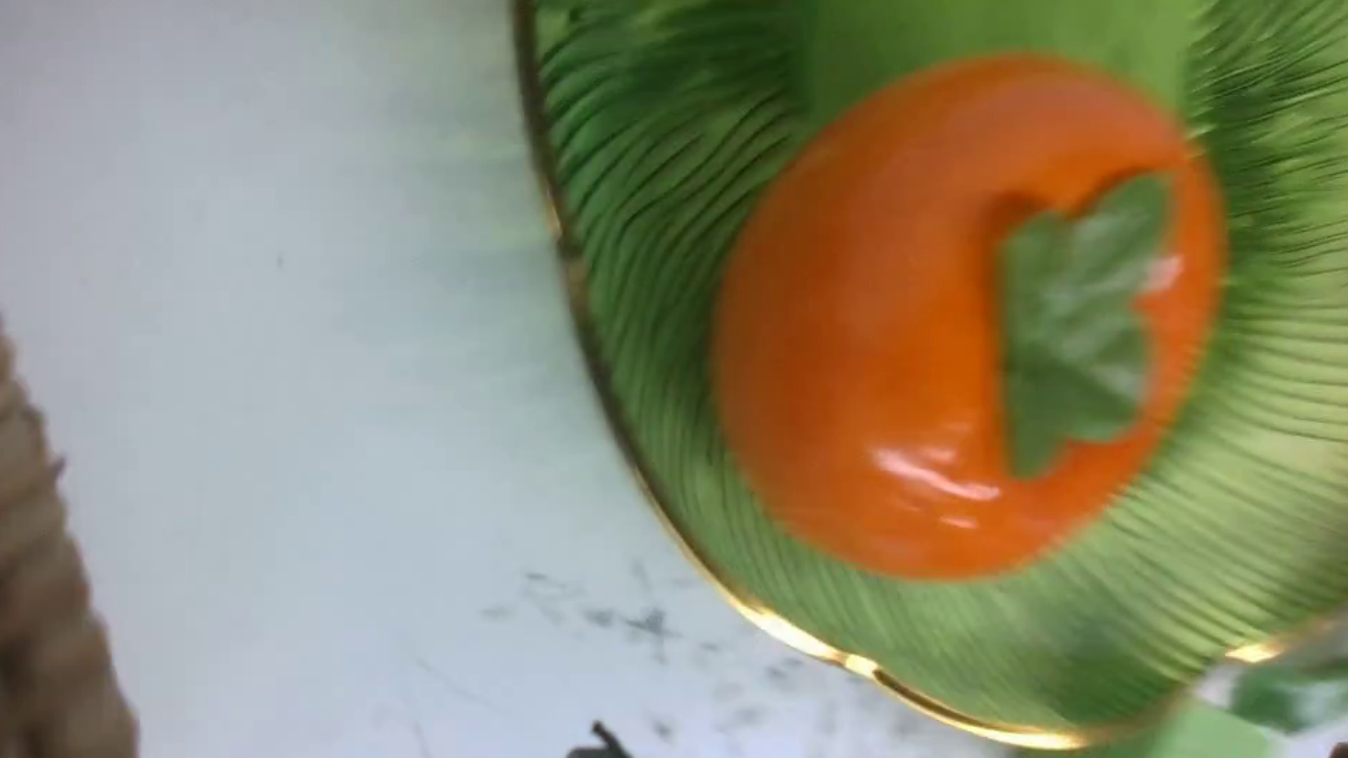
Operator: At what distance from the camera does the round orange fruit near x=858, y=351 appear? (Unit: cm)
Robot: 18.1 centimetres
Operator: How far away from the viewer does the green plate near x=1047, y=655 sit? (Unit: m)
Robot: 0.265 metres
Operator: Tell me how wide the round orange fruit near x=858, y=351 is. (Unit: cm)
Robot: 7.3 centimetres
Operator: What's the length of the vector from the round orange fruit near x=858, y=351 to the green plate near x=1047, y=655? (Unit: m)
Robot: 0.118 metres
